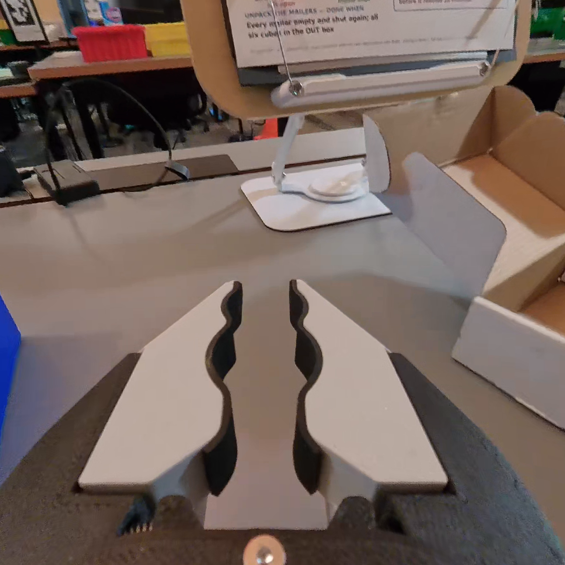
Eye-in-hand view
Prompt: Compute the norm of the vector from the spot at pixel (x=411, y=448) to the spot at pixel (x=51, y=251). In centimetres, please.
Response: 42.5 cm

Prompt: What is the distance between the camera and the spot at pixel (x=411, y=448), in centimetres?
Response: 6.8 cm

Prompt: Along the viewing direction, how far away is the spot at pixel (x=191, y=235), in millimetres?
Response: 408 mm

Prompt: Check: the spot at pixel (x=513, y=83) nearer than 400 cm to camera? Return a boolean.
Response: True

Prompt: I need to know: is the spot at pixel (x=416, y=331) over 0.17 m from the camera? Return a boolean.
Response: True

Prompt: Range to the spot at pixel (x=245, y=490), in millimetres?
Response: 174 mm

